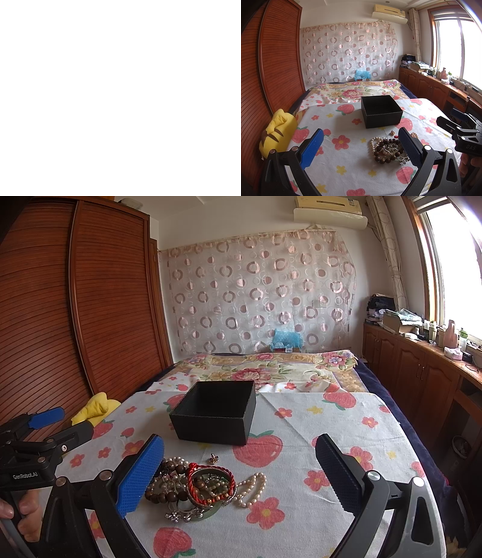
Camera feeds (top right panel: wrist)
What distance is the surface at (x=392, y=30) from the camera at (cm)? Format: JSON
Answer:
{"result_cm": 164.7}
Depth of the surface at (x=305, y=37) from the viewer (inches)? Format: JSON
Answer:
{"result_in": 57.5}
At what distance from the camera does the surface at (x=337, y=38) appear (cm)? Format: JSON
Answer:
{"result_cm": 164.9}
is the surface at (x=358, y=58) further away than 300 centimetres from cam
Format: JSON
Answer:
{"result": false}
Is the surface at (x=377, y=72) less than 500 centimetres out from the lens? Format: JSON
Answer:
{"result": true}
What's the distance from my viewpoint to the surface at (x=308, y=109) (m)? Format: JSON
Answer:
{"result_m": 0.400}
